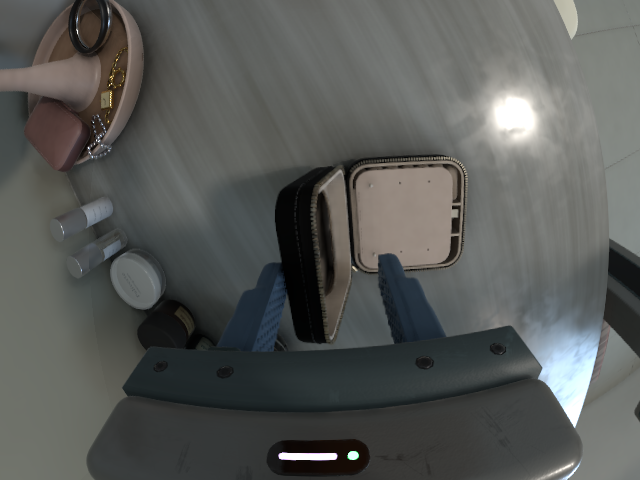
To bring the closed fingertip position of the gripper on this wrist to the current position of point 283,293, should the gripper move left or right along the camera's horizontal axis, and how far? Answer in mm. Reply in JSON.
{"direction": "left", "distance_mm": 26}

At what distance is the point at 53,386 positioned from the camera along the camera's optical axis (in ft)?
0.568

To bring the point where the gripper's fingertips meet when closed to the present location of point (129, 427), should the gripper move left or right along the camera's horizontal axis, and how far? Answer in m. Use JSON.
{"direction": "left", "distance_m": 0.050}

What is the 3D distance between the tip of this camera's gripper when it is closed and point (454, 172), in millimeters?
141

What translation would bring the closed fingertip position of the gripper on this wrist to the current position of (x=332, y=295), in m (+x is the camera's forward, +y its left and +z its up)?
(0.061, -0.003, -0.024)

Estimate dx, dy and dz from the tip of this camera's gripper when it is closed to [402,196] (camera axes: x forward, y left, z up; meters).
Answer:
(0.063, -0.059, 0.054)

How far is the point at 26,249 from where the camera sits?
197 mm

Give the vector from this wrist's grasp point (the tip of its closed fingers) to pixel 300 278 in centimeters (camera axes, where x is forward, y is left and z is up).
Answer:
(-1.2, 1.6, -0.1)

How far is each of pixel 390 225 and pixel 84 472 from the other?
1.234 feet

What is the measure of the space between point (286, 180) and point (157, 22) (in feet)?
0.711

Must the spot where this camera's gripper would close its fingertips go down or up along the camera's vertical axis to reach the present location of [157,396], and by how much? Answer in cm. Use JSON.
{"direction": "down", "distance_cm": 2.1}

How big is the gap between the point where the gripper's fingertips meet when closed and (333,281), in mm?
68

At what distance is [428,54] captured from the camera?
0.206 metres

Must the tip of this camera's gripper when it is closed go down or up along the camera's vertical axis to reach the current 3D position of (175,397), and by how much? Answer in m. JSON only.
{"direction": "down", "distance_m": 0.020}

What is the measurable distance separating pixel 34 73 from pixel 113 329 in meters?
0.286

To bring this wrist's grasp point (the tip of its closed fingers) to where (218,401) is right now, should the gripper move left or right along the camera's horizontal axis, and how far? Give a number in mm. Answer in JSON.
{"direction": "left", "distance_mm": 30}

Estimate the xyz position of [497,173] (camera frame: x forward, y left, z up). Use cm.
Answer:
(23.8, -16.8, 6.3)

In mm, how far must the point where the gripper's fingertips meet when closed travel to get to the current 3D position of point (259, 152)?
145

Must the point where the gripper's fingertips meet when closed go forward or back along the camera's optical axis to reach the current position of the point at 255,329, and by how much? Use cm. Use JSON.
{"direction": "back", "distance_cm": 5.7}

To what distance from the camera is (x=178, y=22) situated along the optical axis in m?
0.206
